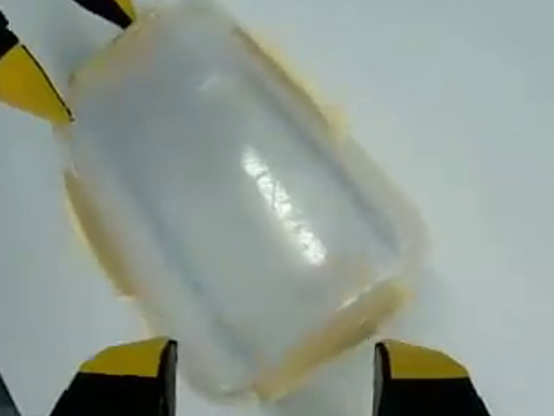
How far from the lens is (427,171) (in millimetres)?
200

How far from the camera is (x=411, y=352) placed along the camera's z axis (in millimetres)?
97

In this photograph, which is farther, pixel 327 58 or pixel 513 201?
pixel 327 58

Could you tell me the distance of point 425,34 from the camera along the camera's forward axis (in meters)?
0.214

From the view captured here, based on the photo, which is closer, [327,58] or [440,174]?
[440,174]

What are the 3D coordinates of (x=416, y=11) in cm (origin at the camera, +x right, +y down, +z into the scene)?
(9.7, -13.0, 21.9)

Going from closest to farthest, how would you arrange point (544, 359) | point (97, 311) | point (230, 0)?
point (544, 359) < point (97, 311) < point (230, 0)

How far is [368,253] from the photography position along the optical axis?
0.198 meters

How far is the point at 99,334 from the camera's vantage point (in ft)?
0.718

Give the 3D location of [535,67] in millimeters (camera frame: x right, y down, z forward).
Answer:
(173, -87, 195)

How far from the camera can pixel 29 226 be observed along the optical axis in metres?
0.246

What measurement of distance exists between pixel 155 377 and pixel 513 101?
0.768 ft

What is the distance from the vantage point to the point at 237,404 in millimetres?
196

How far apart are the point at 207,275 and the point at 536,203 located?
0.196 meters

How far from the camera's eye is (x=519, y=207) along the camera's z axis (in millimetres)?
185

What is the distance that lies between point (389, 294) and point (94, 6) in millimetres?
218

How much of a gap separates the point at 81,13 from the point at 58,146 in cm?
13.5

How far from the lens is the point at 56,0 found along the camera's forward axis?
29.7 cm

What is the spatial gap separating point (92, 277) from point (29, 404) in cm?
13.1

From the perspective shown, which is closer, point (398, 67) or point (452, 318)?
point (452, 318)

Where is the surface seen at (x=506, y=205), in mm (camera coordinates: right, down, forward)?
(130, 2, 187)

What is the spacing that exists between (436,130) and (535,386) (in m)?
0.166

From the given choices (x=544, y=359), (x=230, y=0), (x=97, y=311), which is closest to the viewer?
(x=544, y=359)
